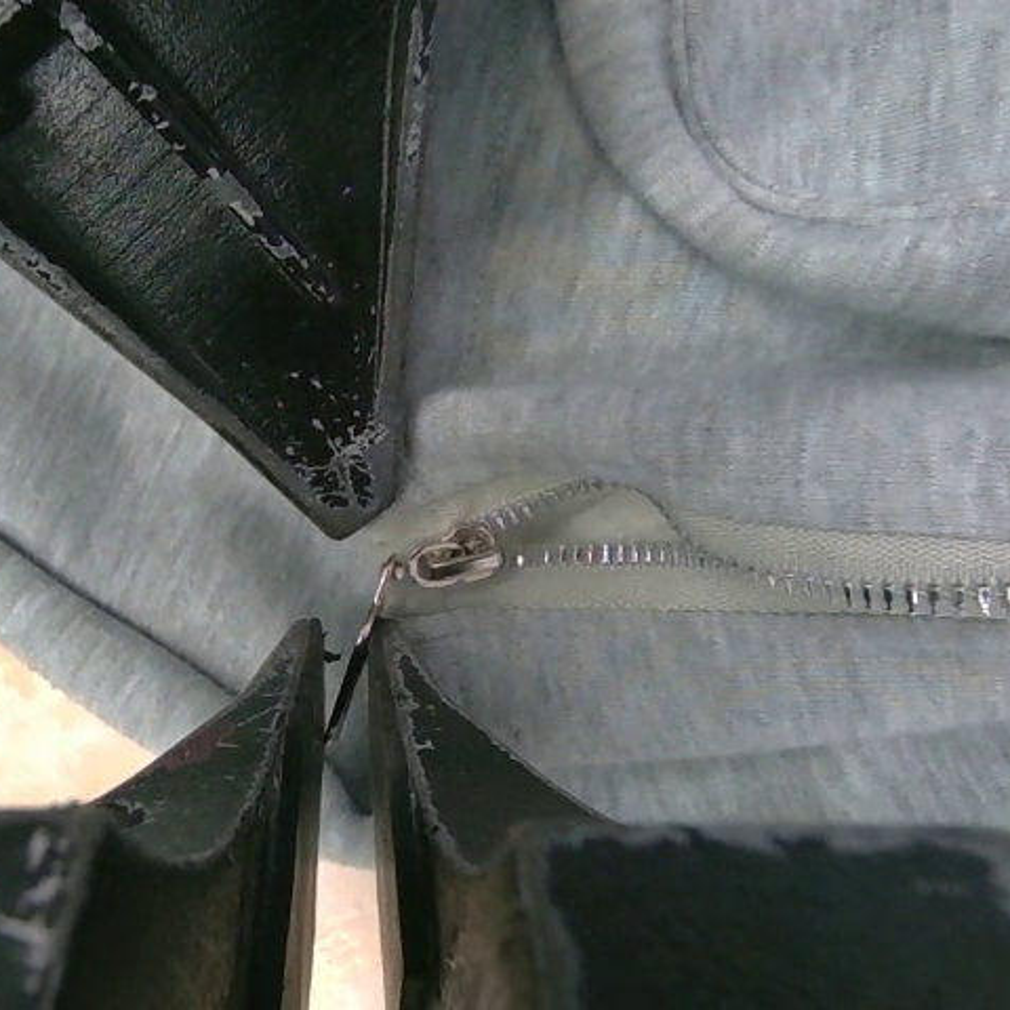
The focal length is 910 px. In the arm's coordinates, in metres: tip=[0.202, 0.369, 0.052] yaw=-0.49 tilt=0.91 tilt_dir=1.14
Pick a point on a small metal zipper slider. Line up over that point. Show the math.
Small metal zipper slider: at (451, 556)
Going straight down, the gripper lands at: (359, 626)
Offset right in the picture ~ 0.017 m
Offset up in the picture ~ 0.013 m
Picture right, in the arm's axes = (cos(yaw), sin(yaw)) = (cos(-0.49), sin(-0.49)) = (0.882, -0.471)
Picture up, in the arm's axes = (-sin(yaw), cos(yaw)) = (0.471, 0.882)
Move = offset right * picture right + offset up * picture up = 0.017 * (0.882, -0.471) + 0.013 * (0.471, 0.882) = (0.021, 0.003) m
Target = tip + move = (0.202, 0.369) + (0.021, 0.003) = (0.223, 0.372) m
Length of the move = sqrt(0.021**2 + 0.003**2) = 0.021 m
Lined up before moving (within 0.02 m)? 0.021 >= 0.02, so no
